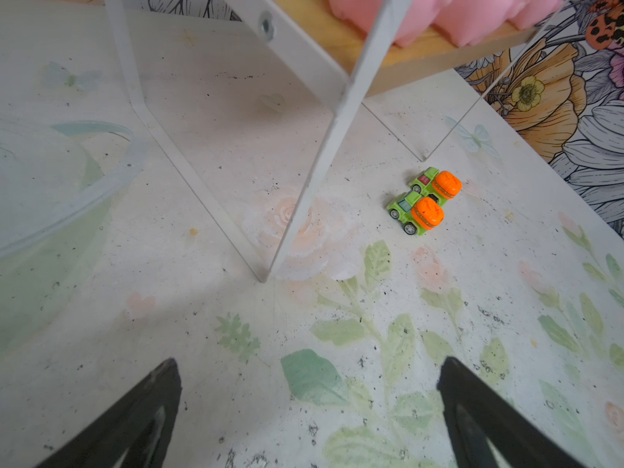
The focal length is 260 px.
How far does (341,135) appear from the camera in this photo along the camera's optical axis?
0.317ft

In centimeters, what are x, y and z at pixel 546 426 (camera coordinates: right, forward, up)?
(20.4, 23.3, -15.6)

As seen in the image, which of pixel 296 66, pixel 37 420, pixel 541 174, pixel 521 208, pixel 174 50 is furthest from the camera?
pixel 541 174

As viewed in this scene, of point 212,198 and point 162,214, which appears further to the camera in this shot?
point 212,198

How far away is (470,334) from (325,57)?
268 millimetres

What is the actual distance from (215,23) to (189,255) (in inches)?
13.39

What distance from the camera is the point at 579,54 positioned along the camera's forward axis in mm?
494

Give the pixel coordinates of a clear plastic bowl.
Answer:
(27, 203)

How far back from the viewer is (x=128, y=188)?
0.683 ft

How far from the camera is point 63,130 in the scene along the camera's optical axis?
0.21 metres

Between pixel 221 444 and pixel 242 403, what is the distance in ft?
0.07

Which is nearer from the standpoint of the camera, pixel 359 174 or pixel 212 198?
pixel 212 198

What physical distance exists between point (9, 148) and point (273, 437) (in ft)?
0.88

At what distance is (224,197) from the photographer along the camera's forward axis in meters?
0.23

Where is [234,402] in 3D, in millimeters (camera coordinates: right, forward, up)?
(-48, 166, -98)

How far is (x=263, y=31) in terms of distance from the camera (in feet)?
0.29

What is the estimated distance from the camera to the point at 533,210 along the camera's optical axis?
16.14 inches

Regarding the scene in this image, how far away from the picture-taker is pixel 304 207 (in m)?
0.13
